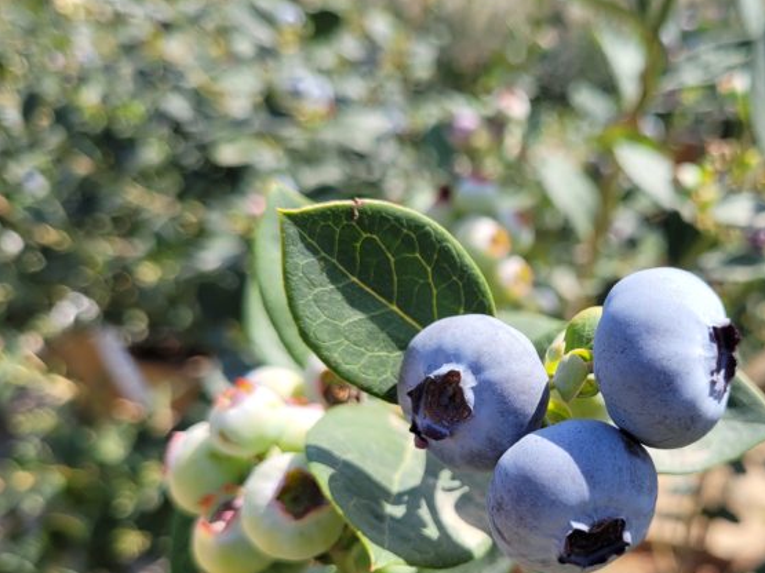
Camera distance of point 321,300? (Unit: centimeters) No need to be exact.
About 10cm
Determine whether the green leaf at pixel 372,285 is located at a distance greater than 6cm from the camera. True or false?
True
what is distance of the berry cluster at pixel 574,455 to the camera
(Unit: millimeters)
About 91mm
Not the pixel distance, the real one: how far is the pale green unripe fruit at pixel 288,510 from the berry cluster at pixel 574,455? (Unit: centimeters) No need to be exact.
About 4cm
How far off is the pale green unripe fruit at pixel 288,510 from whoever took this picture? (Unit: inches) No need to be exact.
About 4in
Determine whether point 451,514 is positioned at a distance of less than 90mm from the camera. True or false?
False
